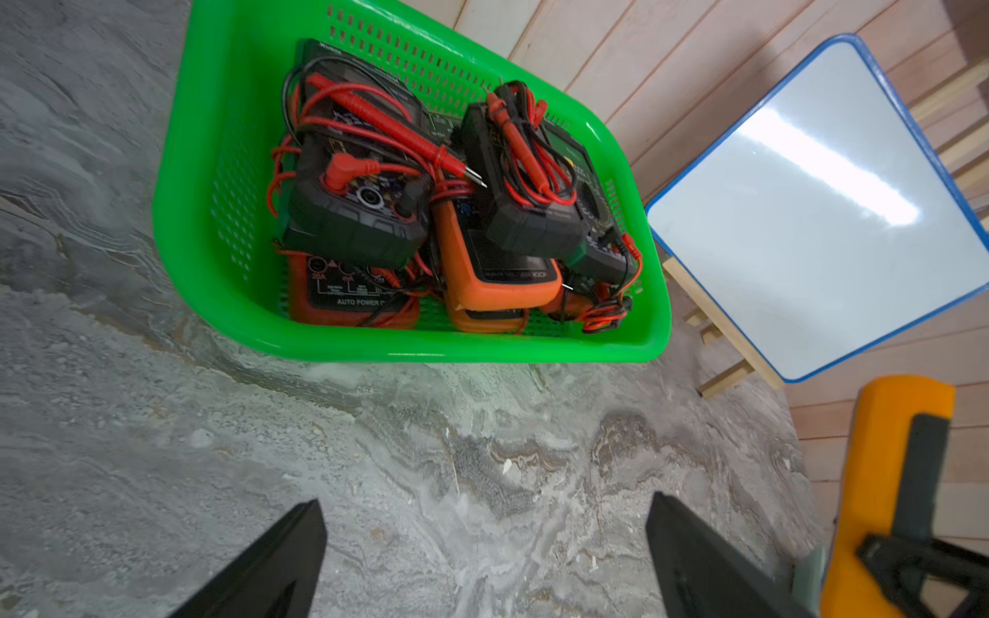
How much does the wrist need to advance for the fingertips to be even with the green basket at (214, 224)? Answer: Roughly 10.5 centimeters.
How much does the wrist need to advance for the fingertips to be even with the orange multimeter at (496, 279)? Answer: Roughly 14.4 centimeters.
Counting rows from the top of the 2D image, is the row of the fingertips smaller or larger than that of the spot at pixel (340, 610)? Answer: The row number is smaller for the fingertips.
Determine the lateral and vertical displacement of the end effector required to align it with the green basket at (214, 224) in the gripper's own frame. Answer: It's 13.1 centimeters left and 5.0 centimeters up.
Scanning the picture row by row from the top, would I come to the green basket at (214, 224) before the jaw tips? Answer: Yes.
